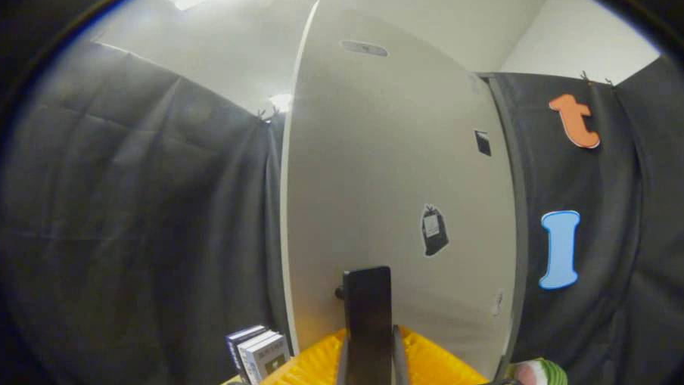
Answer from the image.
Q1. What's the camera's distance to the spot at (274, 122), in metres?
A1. approximately 1.201 meters

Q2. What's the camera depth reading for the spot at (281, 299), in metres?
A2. approximately 0.929 meters

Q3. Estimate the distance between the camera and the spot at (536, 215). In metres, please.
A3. approximately 0.620 meters

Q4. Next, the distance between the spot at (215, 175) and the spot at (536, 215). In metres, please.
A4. approximately 1.145 meters

